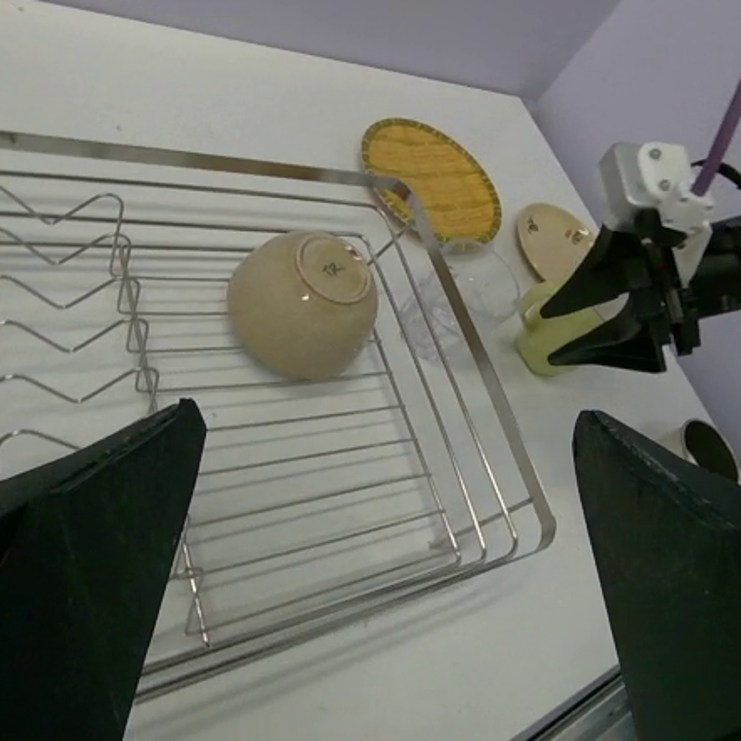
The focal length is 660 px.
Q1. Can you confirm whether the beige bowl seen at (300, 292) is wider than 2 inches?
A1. Yes

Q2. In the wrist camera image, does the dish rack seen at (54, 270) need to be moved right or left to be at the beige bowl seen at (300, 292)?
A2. right

